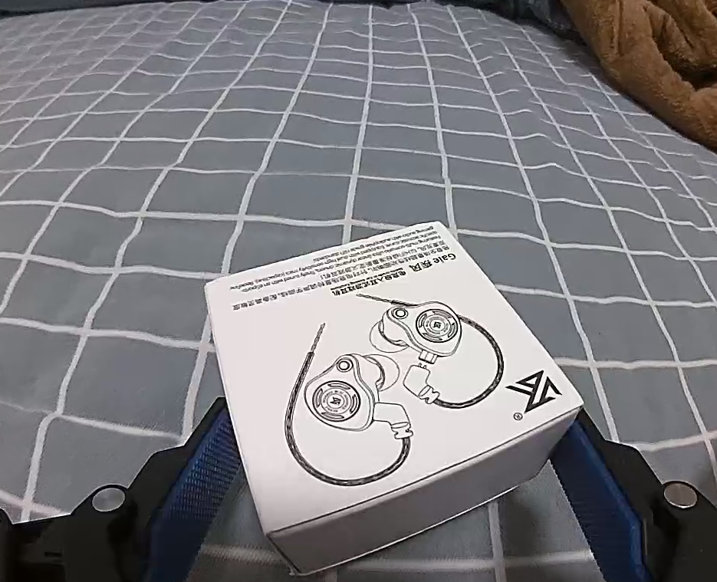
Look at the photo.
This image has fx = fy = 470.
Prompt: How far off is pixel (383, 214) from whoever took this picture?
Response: Estimated at 0.224 m.

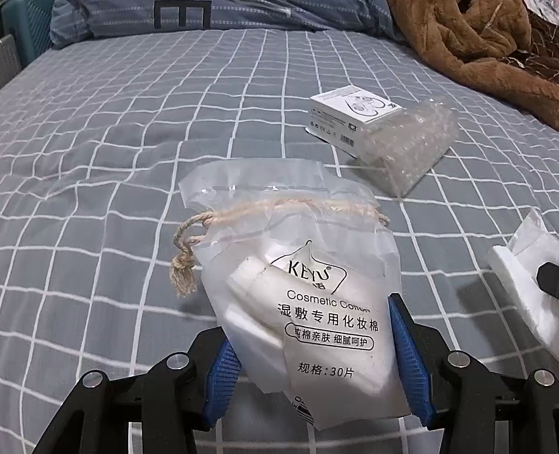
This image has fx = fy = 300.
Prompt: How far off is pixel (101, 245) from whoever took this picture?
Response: Estimated at 0.195 m.

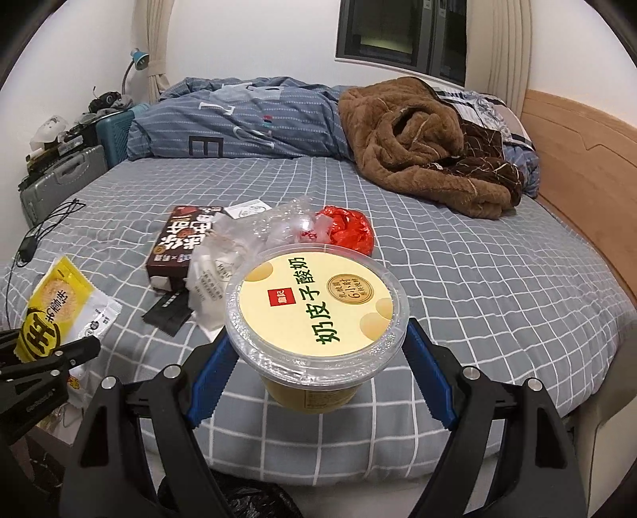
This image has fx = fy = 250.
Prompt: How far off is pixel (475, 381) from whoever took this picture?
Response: Estimated at 0.061 m.

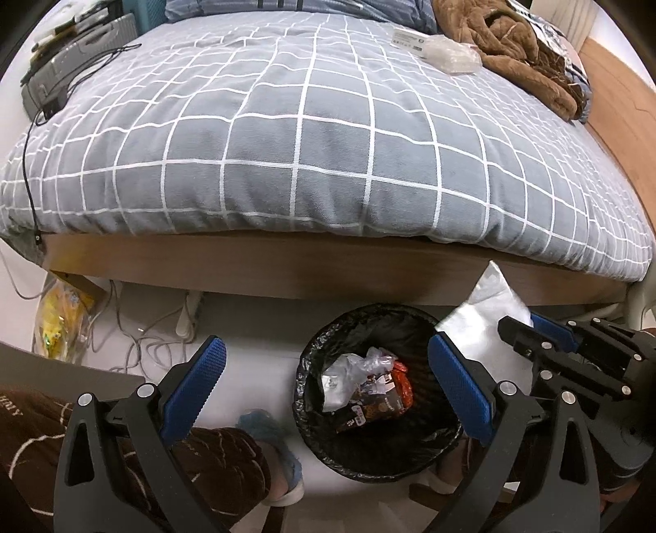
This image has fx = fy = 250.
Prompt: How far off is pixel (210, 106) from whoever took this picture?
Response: Estimated at 0.147 m.

